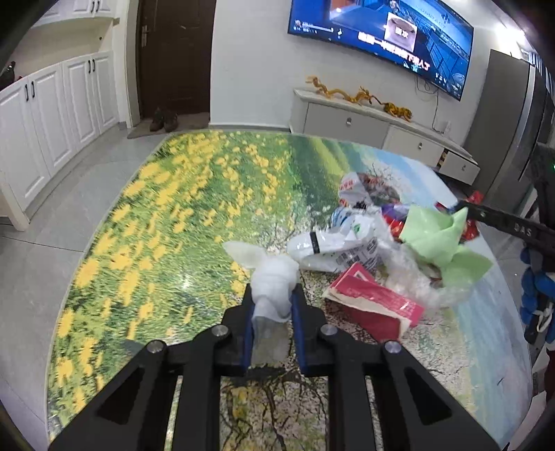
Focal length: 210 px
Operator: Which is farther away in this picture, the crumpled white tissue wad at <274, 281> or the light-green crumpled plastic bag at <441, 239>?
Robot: The light-green crumpled plastic bag
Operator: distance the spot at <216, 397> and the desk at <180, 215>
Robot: 18.6 cm
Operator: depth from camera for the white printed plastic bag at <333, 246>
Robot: 15.8 cm
